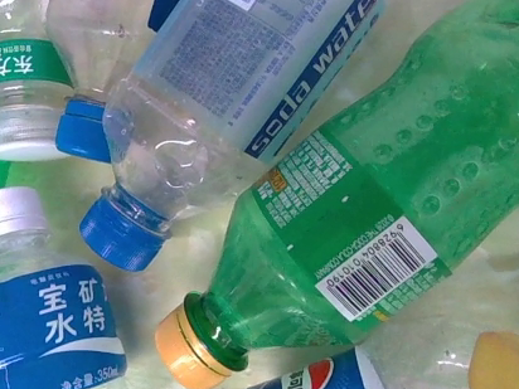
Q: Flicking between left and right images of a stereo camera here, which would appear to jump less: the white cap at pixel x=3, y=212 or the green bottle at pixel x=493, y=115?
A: the white cap
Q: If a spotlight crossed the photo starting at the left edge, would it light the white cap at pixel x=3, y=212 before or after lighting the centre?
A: before
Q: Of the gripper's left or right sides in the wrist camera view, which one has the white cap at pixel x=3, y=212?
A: left
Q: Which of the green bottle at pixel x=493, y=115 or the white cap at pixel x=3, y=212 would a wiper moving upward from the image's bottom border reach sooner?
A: the white cap
